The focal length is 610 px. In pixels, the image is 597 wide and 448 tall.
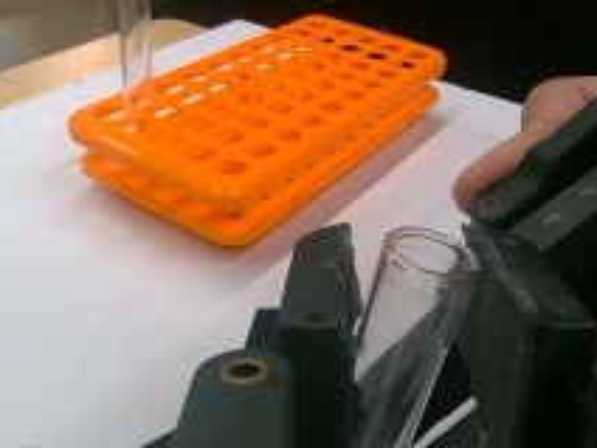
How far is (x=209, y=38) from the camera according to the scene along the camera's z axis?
1.919ft

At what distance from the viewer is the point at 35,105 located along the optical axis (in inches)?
18.19

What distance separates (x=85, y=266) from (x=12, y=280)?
0.034m

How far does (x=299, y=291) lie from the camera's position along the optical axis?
85 mm

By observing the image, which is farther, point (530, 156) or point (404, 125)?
point (404, 125)

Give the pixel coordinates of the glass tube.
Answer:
[398,353]

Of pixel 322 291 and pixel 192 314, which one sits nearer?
pixel 322 291

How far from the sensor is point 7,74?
54.9 centimetres

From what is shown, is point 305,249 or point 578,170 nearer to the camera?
point 305,249

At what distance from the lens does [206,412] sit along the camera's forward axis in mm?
64

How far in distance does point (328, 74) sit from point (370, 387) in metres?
0.344

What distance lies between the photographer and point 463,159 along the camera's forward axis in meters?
0.420

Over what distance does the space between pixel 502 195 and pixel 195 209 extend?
21.5cm

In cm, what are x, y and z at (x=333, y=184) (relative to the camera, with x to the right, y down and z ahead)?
(2.3, -2.4, 38.7)

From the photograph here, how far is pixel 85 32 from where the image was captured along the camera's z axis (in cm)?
177.5

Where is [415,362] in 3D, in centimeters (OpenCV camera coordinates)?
(1.7, 1.9, 8.4)

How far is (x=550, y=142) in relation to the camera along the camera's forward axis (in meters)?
0.135

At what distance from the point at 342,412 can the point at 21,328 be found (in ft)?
0.808
